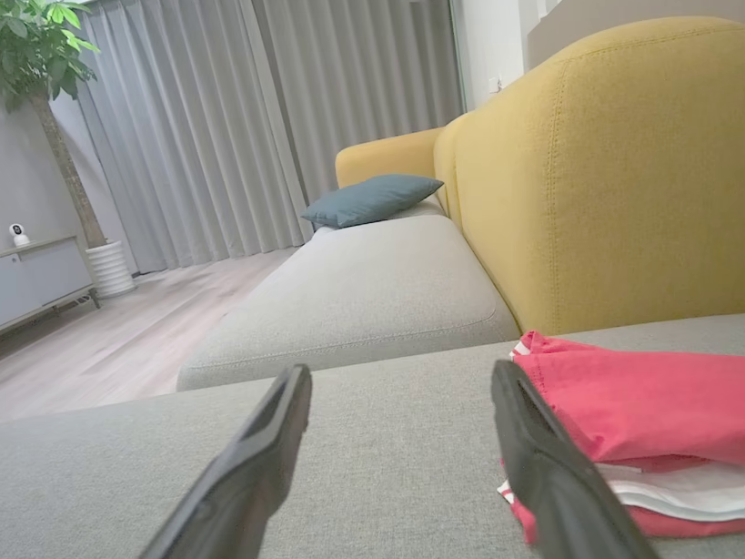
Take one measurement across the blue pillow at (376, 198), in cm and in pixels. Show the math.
True size ≈ 52.8 cm
Edge pixels: (311, 221), (433, 179)
Size in the image = √((433 − 311)² + (221 − 179)²) = 129 px
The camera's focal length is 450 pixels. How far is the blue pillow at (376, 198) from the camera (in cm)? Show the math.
Distance = focal length × true size / size in the image = 450 × 52.8 / 129 = 184.2 cm
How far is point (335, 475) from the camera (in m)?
0.306
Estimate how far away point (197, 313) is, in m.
2.341
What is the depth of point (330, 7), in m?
3.208
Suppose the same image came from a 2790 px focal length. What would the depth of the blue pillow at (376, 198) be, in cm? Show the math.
Distance = focal length × true size / size in the image = 2790 × 52.8 / 129 = 1142.0 cm
